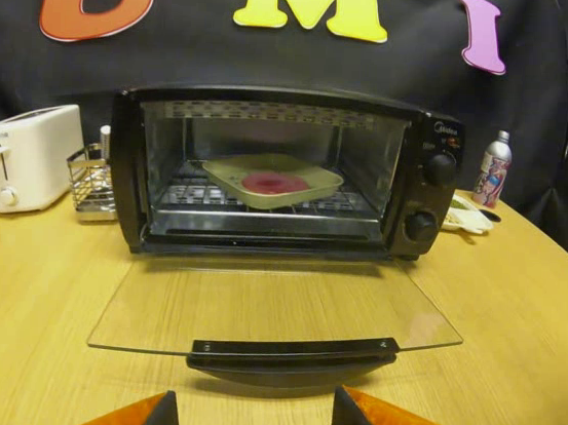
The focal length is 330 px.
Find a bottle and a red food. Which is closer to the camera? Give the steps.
Bottle: pixel (496, 159), depth ≈ 47.8 cm
Red food: pixel (268, 183), depth ≈ 35.6 cm
Depths: 35.6 < 47.8
Answer: red food
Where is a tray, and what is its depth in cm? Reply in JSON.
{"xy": [227, 169], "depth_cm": 39.1}
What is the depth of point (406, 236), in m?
0.31
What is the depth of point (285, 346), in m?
0.19
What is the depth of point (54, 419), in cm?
16.5
